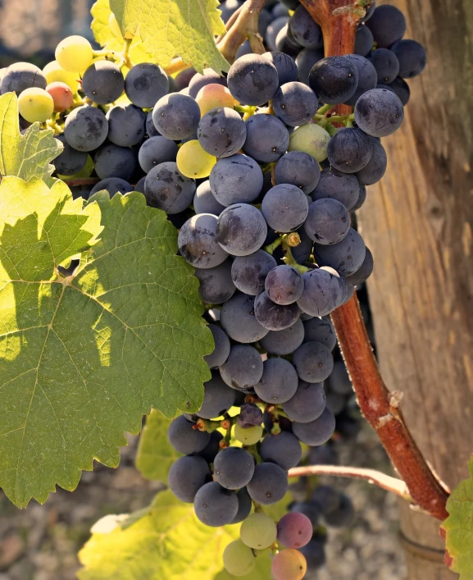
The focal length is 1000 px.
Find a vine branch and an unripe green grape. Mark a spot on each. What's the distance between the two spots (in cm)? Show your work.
Vine branch: pixel (356, 475), depth ≈ 33.4 cm
Unripe green grape: pixel (310, 141), depth ≈ 26.2 cm
Offset in the image plane ≈ 10.3 cm
Depth offset = 33.4 - 26.2 = 7.2 cm
Straight-line distance = sqrt(offset in the image plane^2 + depth offset^2) = sqrt(10.3^2 + 7.2^2) = 12.6 cm
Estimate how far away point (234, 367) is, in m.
0.273
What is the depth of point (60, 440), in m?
0.267
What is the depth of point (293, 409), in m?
0.287
